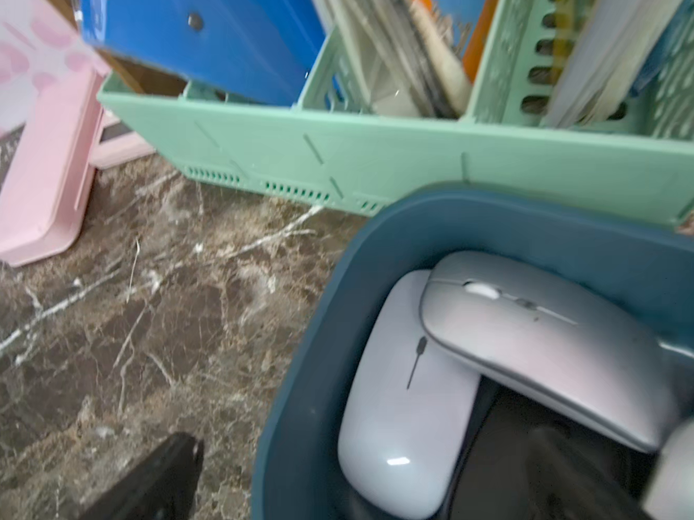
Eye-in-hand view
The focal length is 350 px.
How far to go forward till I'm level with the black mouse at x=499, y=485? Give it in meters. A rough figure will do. 0.03 meters.
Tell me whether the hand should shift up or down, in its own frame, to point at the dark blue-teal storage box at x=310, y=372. Down.
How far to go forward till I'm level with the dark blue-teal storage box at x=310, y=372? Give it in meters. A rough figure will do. 0.05 meters.
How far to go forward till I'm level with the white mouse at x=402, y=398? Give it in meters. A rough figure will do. 0.06 meters.
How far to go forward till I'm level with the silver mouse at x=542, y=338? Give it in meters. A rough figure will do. 0.05 meters.
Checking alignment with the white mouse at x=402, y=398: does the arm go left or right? Right.
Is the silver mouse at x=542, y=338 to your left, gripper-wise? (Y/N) N.
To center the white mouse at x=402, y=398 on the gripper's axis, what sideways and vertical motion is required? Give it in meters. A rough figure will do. Right 0.02 meters, then down 0.05 meters.
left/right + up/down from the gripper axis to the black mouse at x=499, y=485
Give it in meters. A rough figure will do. Right 0.06 meters, then down 0.06 meters.
